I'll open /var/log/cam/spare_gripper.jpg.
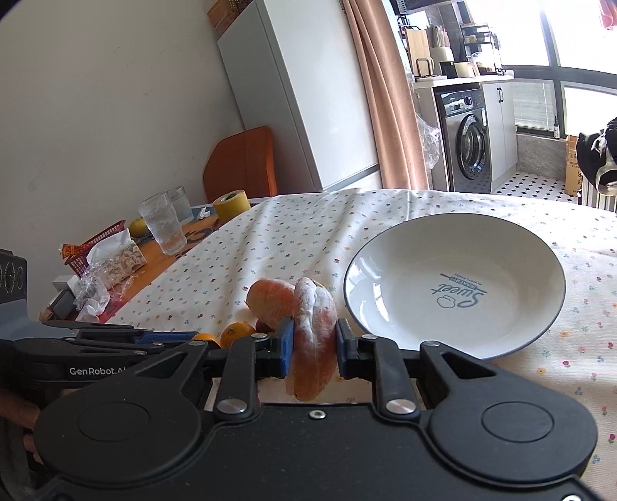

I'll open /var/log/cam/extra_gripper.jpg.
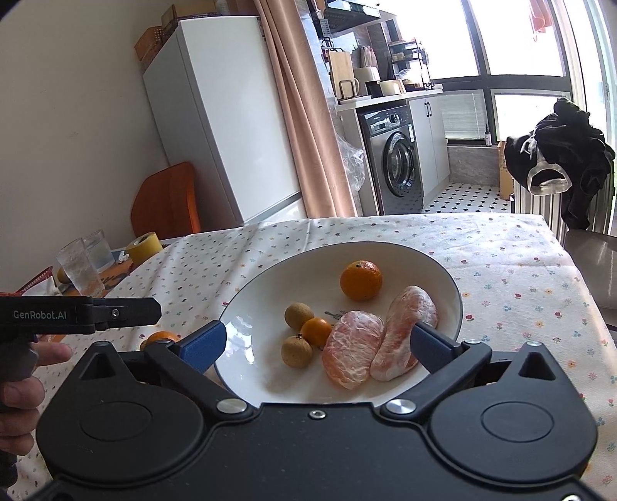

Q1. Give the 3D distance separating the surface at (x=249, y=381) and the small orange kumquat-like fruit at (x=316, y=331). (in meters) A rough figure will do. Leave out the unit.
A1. 0.07

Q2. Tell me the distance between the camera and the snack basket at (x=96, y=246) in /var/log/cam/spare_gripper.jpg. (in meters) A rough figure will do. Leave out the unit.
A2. 0.51

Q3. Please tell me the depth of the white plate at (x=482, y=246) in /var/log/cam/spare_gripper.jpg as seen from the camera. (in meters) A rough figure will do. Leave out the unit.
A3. 0.27

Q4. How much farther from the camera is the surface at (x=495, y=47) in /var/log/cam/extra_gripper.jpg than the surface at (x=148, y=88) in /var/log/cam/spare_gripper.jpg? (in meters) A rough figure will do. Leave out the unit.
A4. 0.53

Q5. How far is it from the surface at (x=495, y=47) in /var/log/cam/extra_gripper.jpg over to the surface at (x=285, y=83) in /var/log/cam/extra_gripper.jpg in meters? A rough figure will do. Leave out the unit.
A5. 1.95

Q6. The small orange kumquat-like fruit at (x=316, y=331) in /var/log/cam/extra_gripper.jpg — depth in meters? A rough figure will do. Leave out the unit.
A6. 0.23

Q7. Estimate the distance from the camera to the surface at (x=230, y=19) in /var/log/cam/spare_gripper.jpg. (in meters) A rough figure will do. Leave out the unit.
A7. 0.93

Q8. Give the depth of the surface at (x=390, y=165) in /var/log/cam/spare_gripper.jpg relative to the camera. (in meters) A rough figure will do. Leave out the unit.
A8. 1.21

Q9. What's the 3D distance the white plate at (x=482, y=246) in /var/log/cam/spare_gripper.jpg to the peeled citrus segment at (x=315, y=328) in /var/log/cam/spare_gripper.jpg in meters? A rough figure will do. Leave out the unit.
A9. 0.24

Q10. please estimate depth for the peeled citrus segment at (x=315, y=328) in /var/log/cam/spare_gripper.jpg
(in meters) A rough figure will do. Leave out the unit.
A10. 0.12

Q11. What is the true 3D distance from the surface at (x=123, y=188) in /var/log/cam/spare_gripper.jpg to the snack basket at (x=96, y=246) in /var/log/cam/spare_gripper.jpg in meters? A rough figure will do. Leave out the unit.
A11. 0.77

